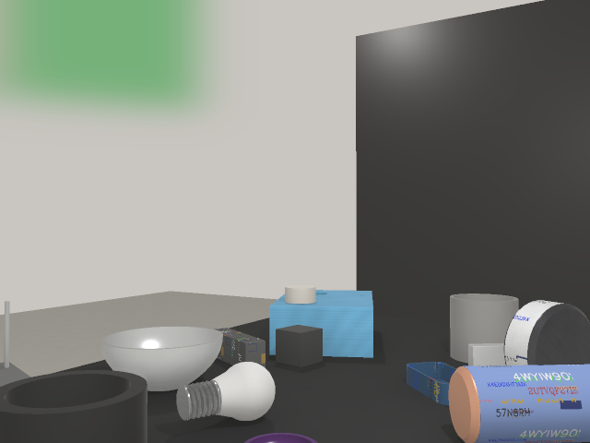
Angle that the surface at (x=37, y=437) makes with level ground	90 deg
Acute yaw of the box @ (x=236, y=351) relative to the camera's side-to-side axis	57 deg
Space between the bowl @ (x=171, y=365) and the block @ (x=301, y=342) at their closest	8.0 centimeters
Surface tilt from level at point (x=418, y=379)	90 deg
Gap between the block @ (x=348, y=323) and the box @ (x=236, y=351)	3.8 centimeters
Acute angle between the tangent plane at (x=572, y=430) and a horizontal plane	65 deg
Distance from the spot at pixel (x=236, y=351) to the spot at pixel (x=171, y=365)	12.3 centimeters
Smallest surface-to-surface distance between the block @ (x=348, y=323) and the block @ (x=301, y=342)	0.6 centimeters
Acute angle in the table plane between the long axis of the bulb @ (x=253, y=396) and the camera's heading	56 deg
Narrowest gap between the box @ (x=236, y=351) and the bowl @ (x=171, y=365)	3.3 centimeters
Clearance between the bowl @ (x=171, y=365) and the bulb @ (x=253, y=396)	5.7 centimeters
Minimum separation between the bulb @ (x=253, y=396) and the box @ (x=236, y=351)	12.3 centimeters
